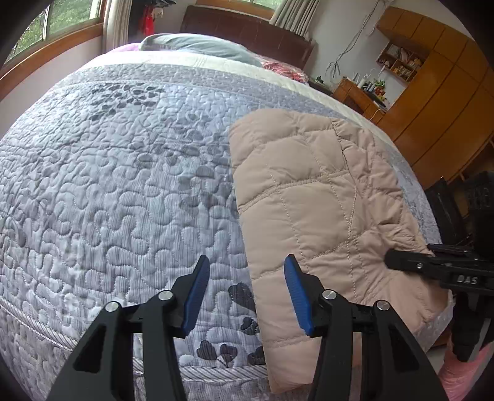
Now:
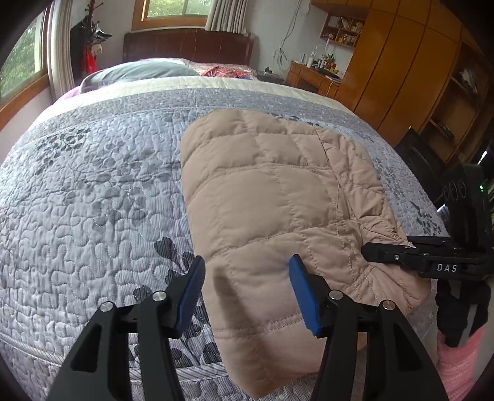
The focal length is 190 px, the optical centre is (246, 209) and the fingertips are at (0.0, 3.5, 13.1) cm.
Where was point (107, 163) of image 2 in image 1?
[192, 135]
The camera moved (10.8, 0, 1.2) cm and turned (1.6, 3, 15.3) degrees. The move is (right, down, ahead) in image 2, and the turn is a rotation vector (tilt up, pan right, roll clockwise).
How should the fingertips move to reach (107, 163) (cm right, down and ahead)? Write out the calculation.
Same point in image 1: (192, 135)
Lens distortion: too large to triangulate
Depth by eye ≈ 23.7 cm
Right of the camera ≈ -22.3 cm
Down from the camera ≈ -7.4 cm
From the fingertips = (right, down, depth) - fingertips = (-22.3, -7.4, 23.7) - (0.0, 3.5, 13.1) = (-22.3, -10.9, 10.6) cm
Is that point where the fingertips would close? no
